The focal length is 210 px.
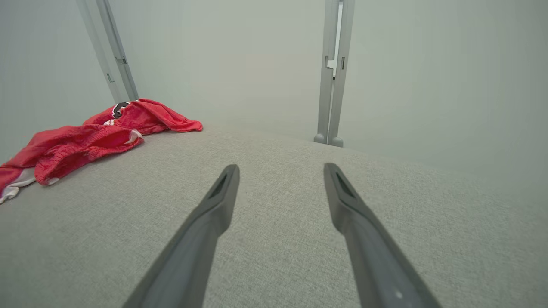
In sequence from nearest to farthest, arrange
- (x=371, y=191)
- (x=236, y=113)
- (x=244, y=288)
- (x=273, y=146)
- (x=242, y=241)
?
(x=244, y=288), (x=242, y=241), (x=371, y=191), (x=273, y=146), (x=236, y=113)

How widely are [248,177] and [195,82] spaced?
0.756 metres

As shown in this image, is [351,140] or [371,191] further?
[351,140]

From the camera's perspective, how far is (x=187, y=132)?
508 millimetres

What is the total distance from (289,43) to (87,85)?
777mm

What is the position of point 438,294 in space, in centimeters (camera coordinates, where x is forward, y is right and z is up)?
(17.6, 14.2, -12.2)

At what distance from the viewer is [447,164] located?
63.3cm

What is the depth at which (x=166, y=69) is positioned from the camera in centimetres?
96.2

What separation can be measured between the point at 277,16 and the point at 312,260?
0.701 meters

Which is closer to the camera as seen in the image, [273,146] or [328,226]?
[328,226]

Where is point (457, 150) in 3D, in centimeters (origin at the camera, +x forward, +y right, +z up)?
(60.6, 53.7, 0.9)

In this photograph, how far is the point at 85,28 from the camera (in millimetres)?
880

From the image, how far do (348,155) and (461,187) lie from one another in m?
0.171

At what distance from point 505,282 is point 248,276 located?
0.776ft

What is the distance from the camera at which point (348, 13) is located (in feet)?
1.884

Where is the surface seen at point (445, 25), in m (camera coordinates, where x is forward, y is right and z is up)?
(0.497, 0.419, 0.315)

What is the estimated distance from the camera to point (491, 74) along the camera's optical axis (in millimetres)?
499

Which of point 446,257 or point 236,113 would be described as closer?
point 446,257

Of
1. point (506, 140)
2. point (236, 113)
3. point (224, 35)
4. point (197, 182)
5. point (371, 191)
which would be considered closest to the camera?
point (371, 191)

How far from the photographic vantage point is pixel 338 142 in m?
0.758

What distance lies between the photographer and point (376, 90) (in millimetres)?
633

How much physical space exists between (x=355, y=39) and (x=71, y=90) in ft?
3.236

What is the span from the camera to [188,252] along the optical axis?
0.206ft
